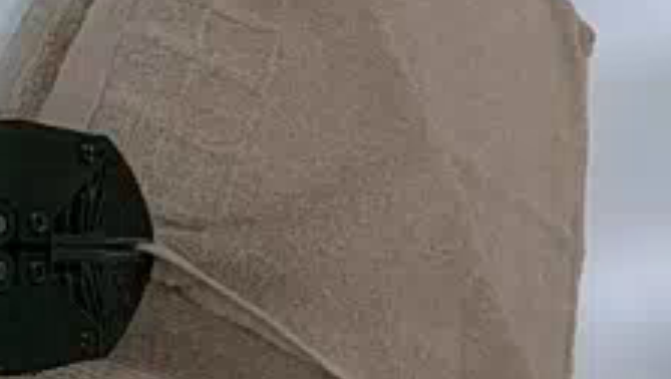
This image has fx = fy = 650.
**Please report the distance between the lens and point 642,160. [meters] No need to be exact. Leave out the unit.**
0.53

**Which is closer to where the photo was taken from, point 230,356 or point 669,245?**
point 230,356

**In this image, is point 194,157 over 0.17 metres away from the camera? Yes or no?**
Yes

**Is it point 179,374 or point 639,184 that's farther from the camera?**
point 639,184

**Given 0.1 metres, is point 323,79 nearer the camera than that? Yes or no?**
No

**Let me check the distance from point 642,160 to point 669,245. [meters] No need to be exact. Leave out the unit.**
0.07

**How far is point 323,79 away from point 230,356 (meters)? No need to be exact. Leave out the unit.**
0.13

